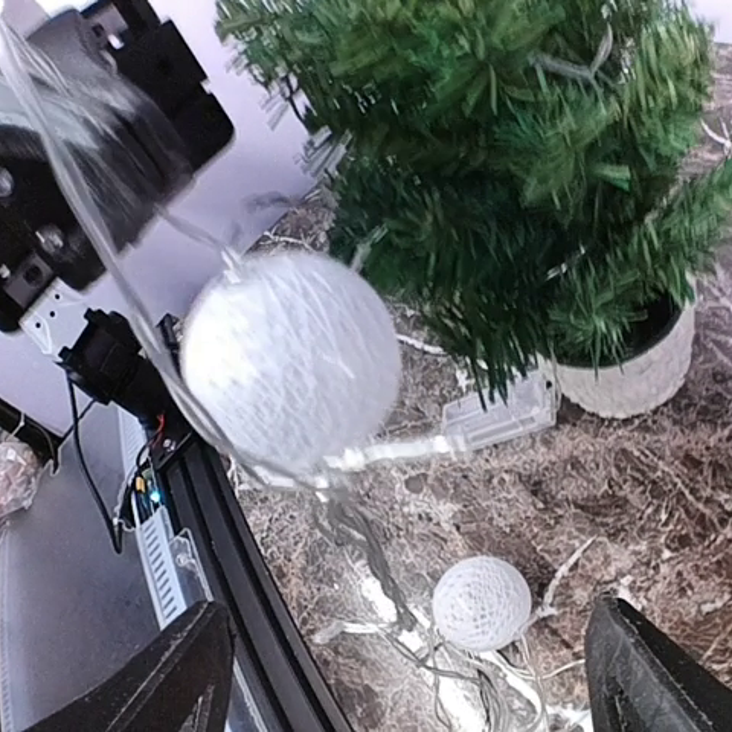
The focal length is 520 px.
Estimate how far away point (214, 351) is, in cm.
10.0
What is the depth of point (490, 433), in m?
0.309
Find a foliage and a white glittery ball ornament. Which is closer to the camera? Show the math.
Foliage: pixel (517, 136), depth ~ 12.8 cm
White glittery ball ornament: pixel (290, 354), depth ~ 10.1 cm
Compare the depths: 10.1 < 12.8
Closer to the camera: white glittery ball ornament
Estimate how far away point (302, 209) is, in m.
0.683
